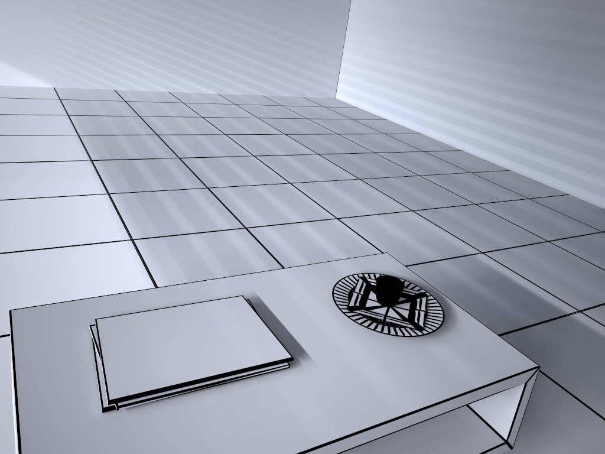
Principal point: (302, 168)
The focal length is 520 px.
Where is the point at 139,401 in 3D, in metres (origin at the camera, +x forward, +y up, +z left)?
(1.05, -0.47, 0.33)

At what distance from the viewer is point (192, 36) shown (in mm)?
5964

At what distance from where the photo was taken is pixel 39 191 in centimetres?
291

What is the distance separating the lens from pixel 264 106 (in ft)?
19.7

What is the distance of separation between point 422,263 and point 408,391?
156 centimetres

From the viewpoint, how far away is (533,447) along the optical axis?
5.31 ft

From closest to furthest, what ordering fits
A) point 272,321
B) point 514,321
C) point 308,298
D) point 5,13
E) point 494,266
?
point 272,321, point 308,298, point 514,321, point 494,266, point 5,13

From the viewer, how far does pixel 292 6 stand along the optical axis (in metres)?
6.45

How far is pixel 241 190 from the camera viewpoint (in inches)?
132

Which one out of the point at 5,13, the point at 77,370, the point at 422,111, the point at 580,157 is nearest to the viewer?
the point at 77,370

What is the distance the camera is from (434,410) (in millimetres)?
1186

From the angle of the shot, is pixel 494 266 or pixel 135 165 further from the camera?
pixel 135 165

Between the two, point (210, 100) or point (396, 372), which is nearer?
point (396, 372)

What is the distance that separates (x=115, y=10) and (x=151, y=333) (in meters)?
4.97

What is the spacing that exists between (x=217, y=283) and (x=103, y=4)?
473 centimetres

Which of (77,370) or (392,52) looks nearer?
(77,370)

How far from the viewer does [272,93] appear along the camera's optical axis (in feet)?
22.0

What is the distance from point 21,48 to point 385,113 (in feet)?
13.1

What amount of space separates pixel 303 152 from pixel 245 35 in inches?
97.5

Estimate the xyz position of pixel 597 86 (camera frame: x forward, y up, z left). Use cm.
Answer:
(409, 65, -232)

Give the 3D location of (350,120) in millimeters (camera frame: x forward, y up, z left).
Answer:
(5927, 548, -548)

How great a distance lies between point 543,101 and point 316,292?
12.2 ft

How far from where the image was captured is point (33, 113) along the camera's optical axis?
440cm
